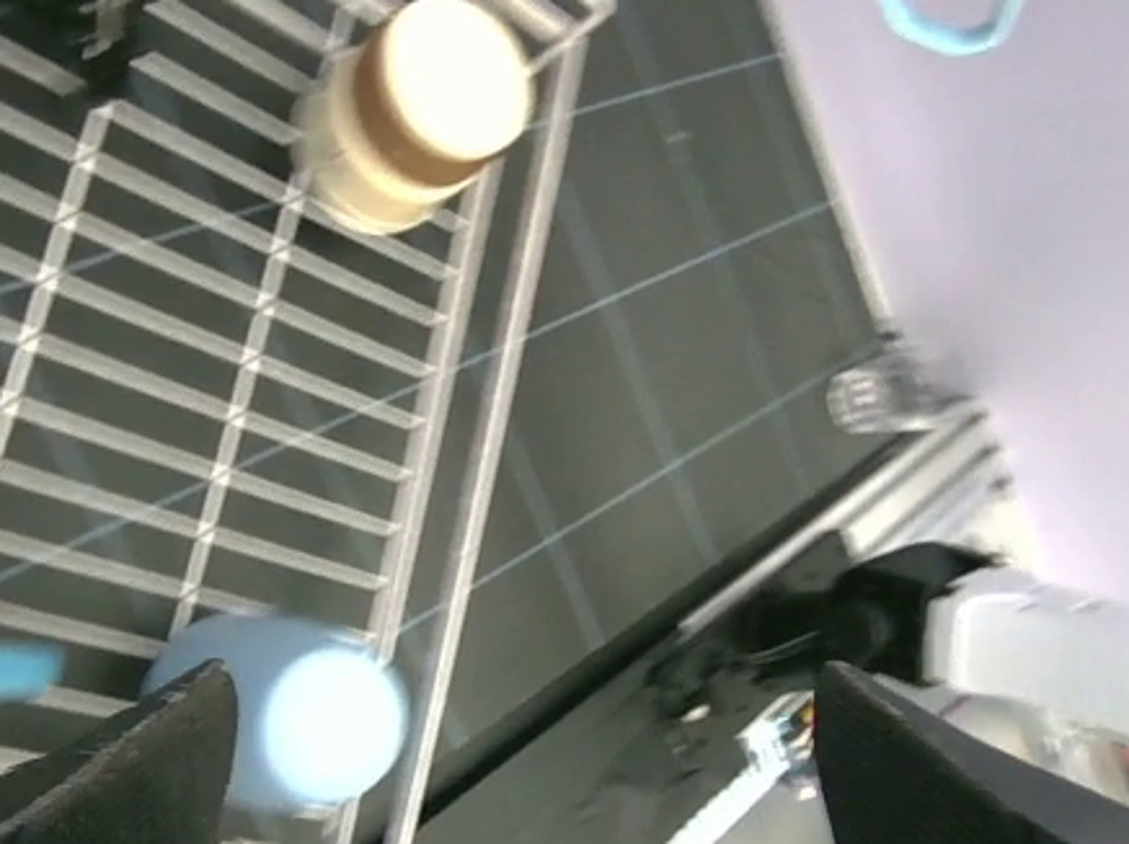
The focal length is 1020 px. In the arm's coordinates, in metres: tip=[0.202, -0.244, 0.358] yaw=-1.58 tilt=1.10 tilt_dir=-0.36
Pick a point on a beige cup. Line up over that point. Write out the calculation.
Beige cup: pixel (412, 101)
Spot straight below the gripper: (81, 675)
Gap right in the picture ≈ 0.086 m
Gap up in the picture ≈ 0.224 m
Picture right, in the arm's axes = (cos(yaw), sin(yaw)) = (cos(-1.58), sin(-1.58)) = (-0.009, -1.000)
Picture up, in the arm's axes = (-sin(yaw), cos(yaw)) = (1.000, -0.009)
Move = gap right × picture right + gap up × picture up = 0.086 × (-0.009, -1.000) + 0.224 × (1.000, -0.009) = (0.223, -0.088) m
New position = tip + move = (0.202, -0.244) + (0.223, -0.088) = (0.425, -0.332) m
Distance to move = √(0.223² + (-0.088)²) = 0.240 m
Lined up already (within 0.02 m)? 0.240 ≥ 0.02, so no
